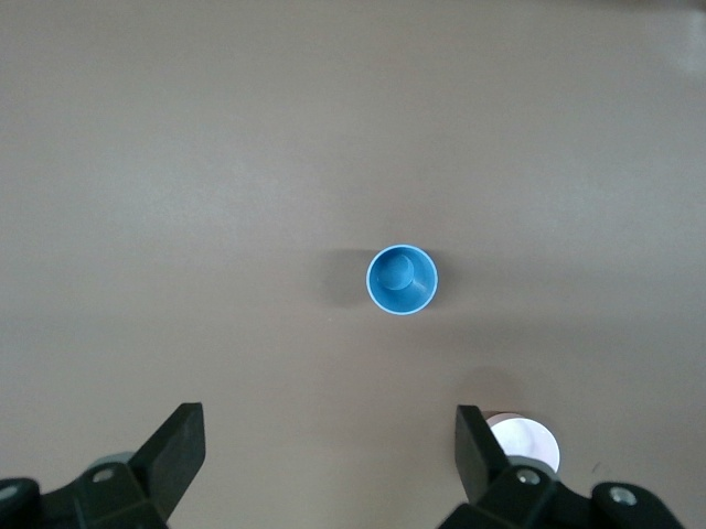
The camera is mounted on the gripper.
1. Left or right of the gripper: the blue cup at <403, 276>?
Right.
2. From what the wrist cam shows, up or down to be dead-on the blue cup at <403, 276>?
Up.
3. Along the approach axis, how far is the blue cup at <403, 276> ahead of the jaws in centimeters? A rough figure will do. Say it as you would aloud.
Forty-four centimetres.
